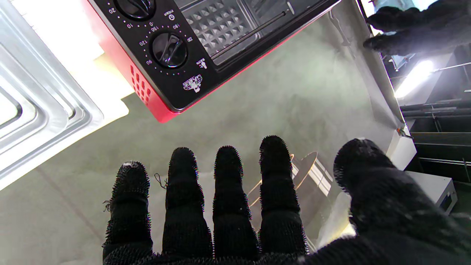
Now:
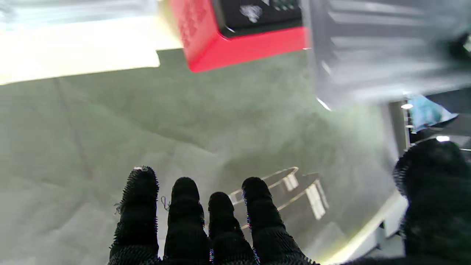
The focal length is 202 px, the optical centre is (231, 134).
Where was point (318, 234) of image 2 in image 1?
[331, 208]
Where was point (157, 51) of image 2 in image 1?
[122, 99]
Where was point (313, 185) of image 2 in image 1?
[314, 165]
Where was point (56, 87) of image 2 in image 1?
[39, 173]
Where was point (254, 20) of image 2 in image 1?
[197, 89]
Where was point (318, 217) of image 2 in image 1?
[326, 193]
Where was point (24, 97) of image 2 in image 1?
[14, 194]
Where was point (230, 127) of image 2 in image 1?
[218, 142]
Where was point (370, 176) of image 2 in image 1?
[365, 134]
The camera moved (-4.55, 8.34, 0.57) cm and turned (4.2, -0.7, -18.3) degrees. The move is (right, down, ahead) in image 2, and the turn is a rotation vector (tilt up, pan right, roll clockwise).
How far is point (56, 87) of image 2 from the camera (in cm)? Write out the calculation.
Same point in image 1: (39, 173)
Lens distortion: small
With the camera's turn undone = (39, 173) rotated by (-4.2, 0.7, 18.3) degrees = (38, 126)
Disparity in y = 126 - 87 = 39 px
Pixels from centre = 126 - 134 = -8 px
Depth = (focal length · move down - pixels from centre · move ahead) / disparity = (202 · 8.34 - (-8) · 0.57) / 39 = (1684.68 - (-4.56)) / 39 = 1689.24 / 39 = 43.3 cm
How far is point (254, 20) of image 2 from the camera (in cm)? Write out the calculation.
Same point in image 1: (197, 89)
Lens distortion: small
With the camera's turn undone = (197, 89) rotated by (-4.2, 0.7, 18.3) degrees = (213, 96)
Disparity in y = 96 - 20 = 76 px
Pixels from centre = 96 - 134 = -38 px
Depth = (focal length · move down - pixels from centre · move ahead) / disparity = (202 · 8.34 - (-38) · 0.57) / 76 = (1684.68 - (-21.66)) / 76 = 1706.34 / 76 = 22.5 cm
